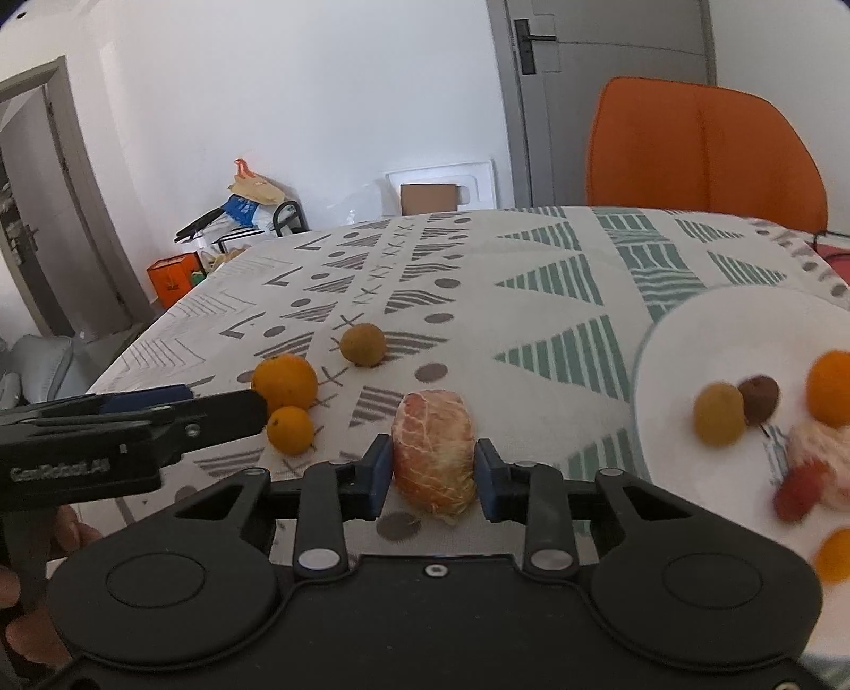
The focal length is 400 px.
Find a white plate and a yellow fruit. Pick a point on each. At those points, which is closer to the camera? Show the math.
White plate: at (727, 334), depth ~ 16.8 cm
Yellow fruit: at (364, 341), depth ~ 23.0 cm
Comparison: 16.8 < 23.0
Closer to the camera: white plate
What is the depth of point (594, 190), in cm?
51.8
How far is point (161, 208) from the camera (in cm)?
187.4
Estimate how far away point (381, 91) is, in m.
1.36
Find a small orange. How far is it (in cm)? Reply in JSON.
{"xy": [290, 434], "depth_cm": 18.3}
